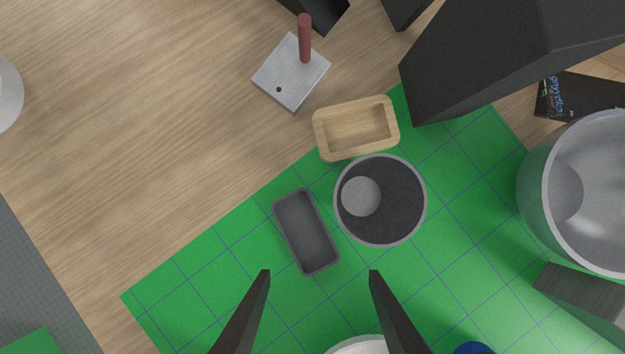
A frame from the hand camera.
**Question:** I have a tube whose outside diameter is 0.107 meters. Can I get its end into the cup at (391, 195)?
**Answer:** no

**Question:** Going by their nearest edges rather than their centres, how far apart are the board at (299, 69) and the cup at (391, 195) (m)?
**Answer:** about 0.076 meters

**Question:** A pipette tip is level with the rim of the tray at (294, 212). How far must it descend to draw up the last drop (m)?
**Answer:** about 0.008 meters

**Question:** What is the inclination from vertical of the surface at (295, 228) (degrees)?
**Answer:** about 90°

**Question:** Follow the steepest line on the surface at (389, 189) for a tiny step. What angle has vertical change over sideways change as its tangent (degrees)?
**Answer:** about 73°

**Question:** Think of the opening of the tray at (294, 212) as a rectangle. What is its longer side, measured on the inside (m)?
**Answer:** about 0.075 meters

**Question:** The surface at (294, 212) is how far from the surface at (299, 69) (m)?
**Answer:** about 0.139 meters

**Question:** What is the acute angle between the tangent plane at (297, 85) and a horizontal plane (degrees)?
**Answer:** about 0°

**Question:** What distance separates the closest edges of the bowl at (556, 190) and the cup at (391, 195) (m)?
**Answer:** about 0.092 meters

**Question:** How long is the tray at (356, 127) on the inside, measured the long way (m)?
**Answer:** about 0.062 meters

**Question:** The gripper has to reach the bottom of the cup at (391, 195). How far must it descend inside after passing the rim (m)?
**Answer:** about 0.065 meters

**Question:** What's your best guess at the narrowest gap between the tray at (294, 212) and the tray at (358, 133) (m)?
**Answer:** about 0.033 meters

